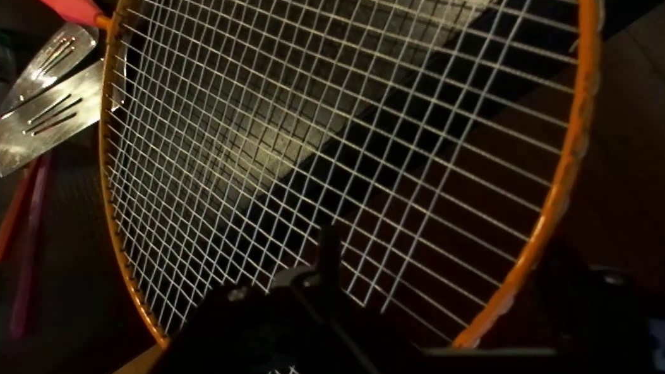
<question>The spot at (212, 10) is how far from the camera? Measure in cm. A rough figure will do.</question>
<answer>~28 centimetres</answer>
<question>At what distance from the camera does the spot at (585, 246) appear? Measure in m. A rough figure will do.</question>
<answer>~0.81 metres</answer>
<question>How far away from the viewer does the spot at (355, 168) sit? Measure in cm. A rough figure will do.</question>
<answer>~21 centimetres</answer>
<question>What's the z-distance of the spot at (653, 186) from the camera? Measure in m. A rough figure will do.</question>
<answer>~0.75 metres</answer>
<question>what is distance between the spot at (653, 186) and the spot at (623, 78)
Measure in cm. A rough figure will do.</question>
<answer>~19 centimetres</answer>
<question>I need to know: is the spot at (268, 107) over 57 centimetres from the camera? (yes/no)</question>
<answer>no</answer>
